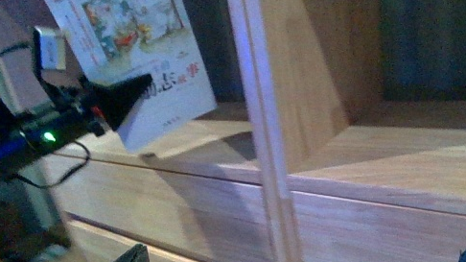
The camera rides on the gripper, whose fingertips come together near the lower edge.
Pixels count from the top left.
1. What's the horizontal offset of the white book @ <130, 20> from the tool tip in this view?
Left 0.168 metres.
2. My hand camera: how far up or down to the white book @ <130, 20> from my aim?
Up 0.004 metres.
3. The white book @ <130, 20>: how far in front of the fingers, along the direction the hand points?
Approximately 0.383 metres.
